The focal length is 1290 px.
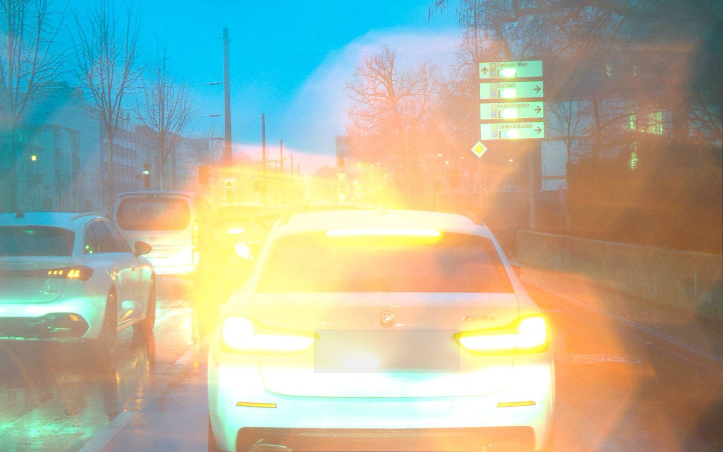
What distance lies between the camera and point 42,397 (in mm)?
11906

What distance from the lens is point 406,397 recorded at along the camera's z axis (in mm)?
6100

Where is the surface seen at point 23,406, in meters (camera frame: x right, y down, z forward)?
(-3.10, 1.69, 11.89)

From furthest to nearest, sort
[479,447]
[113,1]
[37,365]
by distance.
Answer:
[113,1], [37,365], [479,447]

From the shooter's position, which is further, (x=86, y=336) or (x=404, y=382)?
(x=86, y=336)

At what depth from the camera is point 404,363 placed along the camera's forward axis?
614 centimetres

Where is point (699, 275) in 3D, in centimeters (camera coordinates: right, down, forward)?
(436, 68, 1653)

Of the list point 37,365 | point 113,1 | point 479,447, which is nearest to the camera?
point 479,447

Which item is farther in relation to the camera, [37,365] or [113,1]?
[113,1]

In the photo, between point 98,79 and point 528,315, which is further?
point 98,79

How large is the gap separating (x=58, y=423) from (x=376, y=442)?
6.52 metres

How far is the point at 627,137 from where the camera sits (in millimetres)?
35419

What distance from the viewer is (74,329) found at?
1199 centimetres

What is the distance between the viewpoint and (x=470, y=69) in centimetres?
4340

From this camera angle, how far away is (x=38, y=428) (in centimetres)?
1182

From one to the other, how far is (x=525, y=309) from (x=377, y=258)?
2.48 feet

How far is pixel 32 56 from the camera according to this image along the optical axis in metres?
23.9

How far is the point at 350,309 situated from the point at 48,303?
647 centimetres

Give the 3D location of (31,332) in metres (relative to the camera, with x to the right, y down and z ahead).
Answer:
(-3.02, 1.01, 11.91)

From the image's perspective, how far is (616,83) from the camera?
35319 mm

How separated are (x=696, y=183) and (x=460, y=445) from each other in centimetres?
1541

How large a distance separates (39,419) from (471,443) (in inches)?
264

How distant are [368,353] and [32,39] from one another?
19.1 meters
